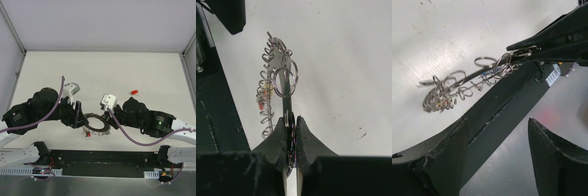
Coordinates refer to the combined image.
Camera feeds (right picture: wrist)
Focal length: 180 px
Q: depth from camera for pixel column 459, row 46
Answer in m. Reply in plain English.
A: Seen from the camera, pixel column 459, row 46 lies at a depth of 0.401 m.
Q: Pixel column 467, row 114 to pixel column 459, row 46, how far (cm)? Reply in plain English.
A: In the real scene, pixel column 467, row 114 and pixel column 459, row 46 are separated by 15.4 cm, point to point.
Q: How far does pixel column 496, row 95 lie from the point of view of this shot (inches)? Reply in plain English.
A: The distance from the camera to pixel column 496, row 95 is 17.6 in.
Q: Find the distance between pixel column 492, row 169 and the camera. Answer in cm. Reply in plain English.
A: Along the camera's viewing axis, pixel column 492, row 169 is 44.6 cm out.
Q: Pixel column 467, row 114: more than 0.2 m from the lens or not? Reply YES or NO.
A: YES
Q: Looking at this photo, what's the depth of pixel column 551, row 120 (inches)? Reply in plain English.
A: Looking through the camera, pixel column 551, row 120 is about 21.3 in away.
